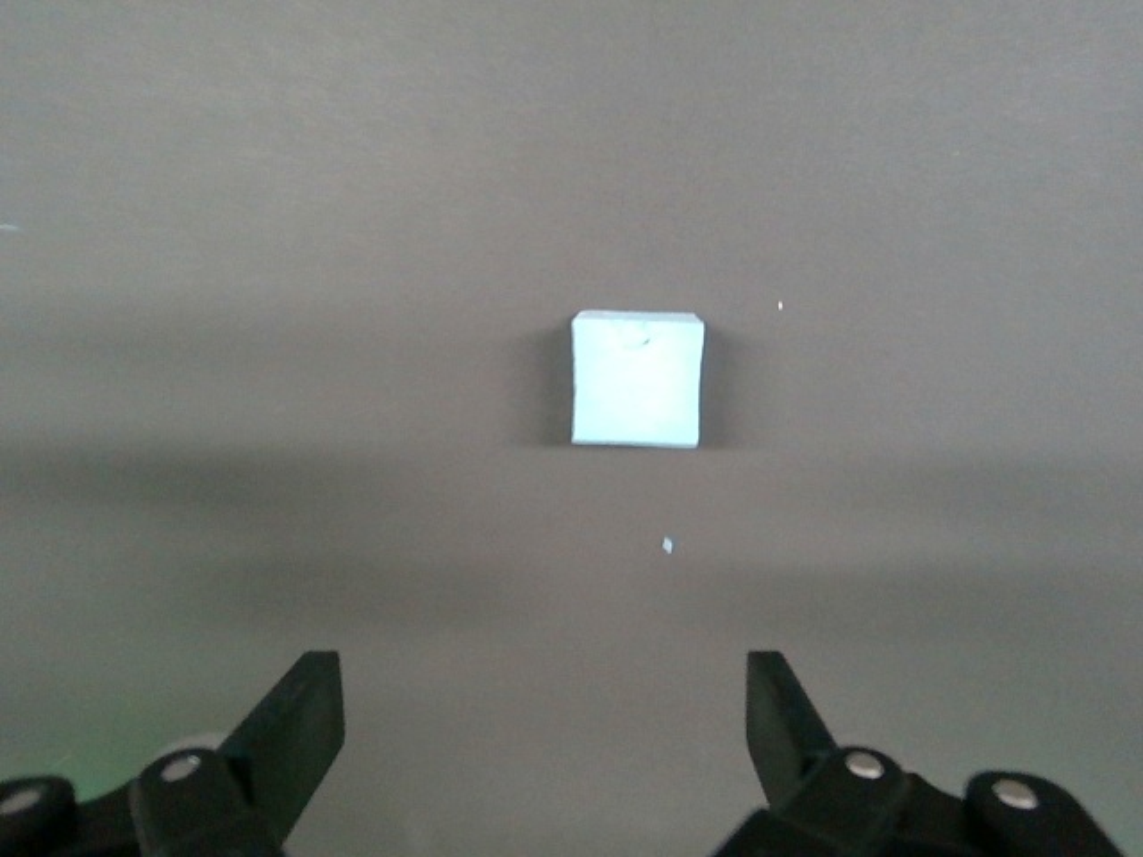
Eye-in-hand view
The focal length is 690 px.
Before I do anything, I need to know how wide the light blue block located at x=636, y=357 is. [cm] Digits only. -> 5.9
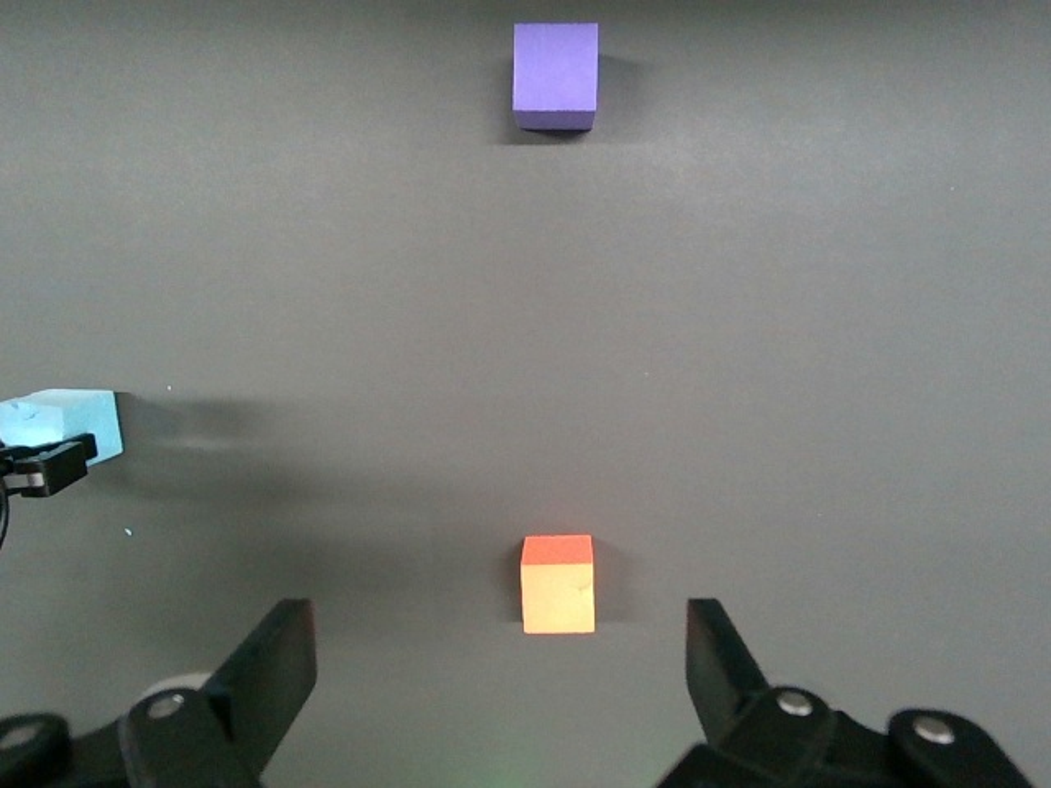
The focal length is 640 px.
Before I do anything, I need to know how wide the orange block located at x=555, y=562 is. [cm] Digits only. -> 6.0
